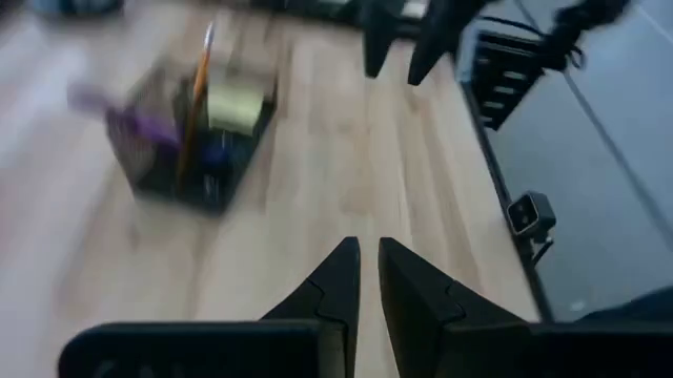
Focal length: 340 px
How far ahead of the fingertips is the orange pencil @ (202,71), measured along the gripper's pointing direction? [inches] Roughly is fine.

11 inches

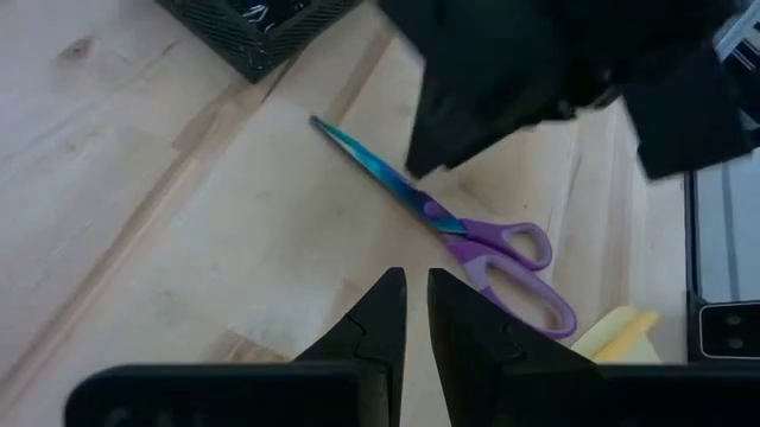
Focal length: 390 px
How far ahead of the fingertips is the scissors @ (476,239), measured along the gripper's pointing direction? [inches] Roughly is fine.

5 inches

